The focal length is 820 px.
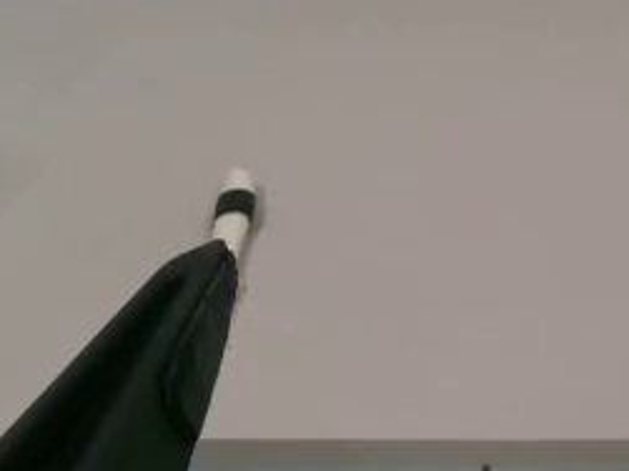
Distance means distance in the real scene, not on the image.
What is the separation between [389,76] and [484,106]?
84 millimetres

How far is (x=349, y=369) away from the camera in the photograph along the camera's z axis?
359 millimetres

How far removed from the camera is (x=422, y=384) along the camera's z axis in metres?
0.346

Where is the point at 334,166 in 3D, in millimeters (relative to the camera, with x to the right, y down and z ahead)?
(14, -41, 505)

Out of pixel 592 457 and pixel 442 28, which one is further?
pixel 442 28

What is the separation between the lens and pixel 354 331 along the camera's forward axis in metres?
0.378

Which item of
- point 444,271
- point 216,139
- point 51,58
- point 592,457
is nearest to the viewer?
point 592,457

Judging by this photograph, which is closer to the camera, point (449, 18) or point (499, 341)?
point (499, 341)

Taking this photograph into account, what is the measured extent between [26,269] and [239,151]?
0.470ft

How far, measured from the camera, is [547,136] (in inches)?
19.82

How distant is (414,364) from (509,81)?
0.288m

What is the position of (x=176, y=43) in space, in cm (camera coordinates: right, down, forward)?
(-10.3, -15.0, 69.6)

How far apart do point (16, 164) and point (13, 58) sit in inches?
7.19

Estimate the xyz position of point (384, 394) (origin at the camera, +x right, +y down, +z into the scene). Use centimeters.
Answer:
(3.0, 6.7, 34.5)

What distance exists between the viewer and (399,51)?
63.9 cm

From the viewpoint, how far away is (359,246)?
0.432 metres

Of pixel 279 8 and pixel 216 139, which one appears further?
pixel 279 8

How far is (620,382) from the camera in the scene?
0.330 metres

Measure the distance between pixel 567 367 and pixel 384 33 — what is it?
1.302ft

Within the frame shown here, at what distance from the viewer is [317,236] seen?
44.6 cm

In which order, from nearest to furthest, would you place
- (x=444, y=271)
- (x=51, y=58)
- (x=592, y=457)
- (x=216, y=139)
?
1. (x=592, y=457)
2. (x=444, y=271)
3. (x=216, y=139)
4. (x=51, y=58)

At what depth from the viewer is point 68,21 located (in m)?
0.763

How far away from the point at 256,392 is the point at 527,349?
0.118m
